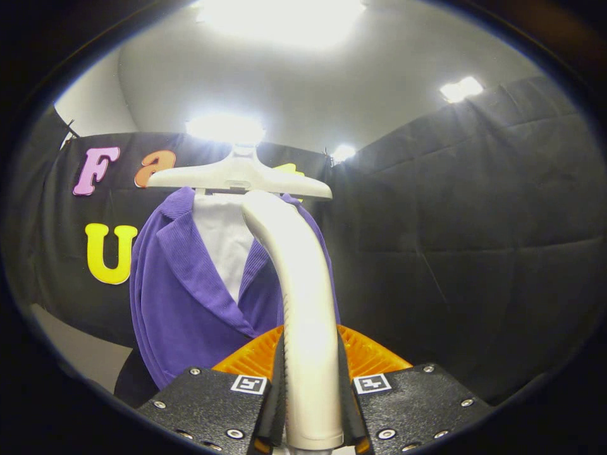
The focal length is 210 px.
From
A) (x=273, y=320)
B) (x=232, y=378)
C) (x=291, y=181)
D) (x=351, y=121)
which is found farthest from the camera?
(x=351, y=121)

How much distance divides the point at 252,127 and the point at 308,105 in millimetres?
906

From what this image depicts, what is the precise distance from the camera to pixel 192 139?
0.92 meters

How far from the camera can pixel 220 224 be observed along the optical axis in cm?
33.2

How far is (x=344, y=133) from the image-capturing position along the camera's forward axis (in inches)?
101.01

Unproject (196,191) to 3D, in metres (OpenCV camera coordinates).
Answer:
(-0.195, -0.077, 0.341)

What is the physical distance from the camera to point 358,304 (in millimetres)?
807

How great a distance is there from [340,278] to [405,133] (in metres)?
0.81

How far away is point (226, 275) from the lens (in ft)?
1.01

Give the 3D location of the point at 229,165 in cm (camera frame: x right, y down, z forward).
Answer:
(-14.5, -13.8, 37.0)

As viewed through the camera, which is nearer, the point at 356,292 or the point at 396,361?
the point at 396,361

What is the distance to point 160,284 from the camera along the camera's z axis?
10.26 inches

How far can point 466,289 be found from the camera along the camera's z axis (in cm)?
40.2

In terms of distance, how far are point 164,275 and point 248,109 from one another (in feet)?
8.52

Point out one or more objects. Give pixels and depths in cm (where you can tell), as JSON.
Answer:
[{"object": "garment steamer", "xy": [295, 278], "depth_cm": 11.8}, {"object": "white hanger", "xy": [239, 176]}]

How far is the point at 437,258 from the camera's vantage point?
0.52 metres

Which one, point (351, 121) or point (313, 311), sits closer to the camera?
point (313, 311)

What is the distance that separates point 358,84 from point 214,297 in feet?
7.87
